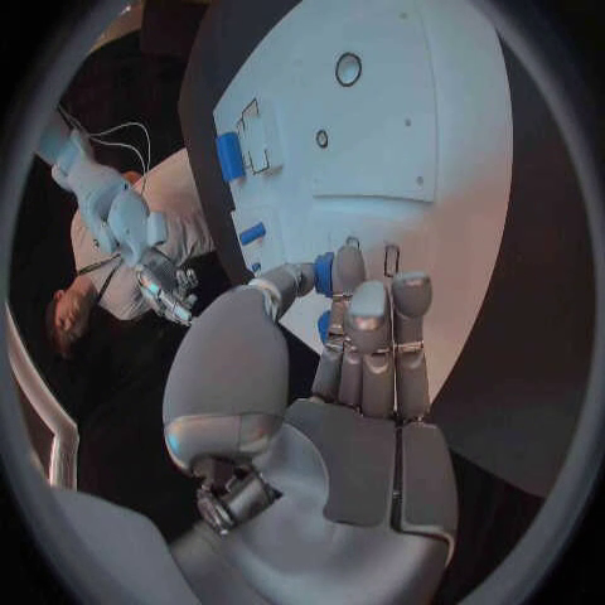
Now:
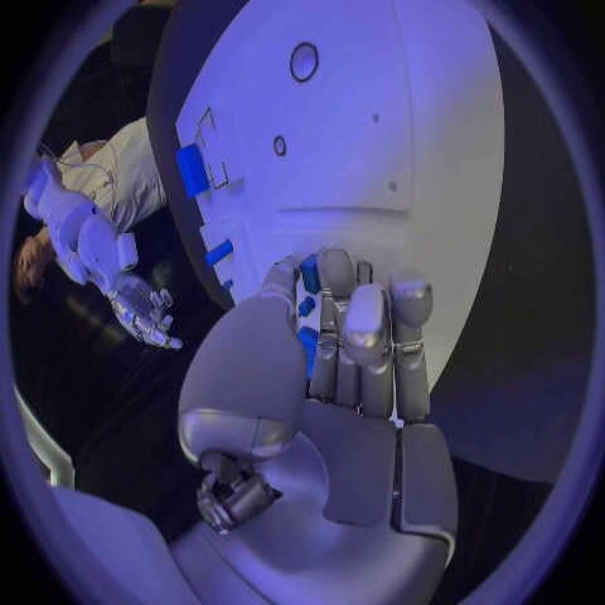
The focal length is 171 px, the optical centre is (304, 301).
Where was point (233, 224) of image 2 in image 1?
[268, 209]
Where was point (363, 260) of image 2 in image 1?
[392, 243]
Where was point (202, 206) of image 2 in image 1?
[235, 191]
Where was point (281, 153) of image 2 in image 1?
[323, 145]
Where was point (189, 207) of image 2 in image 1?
[222, 192]
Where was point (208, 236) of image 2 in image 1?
[239, 219]
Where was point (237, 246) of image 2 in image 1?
[270, 230]
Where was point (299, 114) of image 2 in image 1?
[341, 112]
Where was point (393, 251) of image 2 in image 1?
[418, 238]
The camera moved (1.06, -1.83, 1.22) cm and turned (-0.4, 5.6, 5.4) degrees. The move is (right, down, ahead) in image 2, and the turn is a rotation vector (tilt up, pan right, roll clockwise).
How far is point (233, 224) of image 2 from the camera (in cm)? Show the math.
Match in image 1: (268, 209)
Lens distortion: too large to triangulate
Estimated depth ≈ 19.8 cm
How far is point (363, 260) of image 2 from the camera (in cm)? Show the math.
Match in image 1: (392, 243)
Lens distortion: too large to triangulate
Estimated depth ≈ 11.3 cm
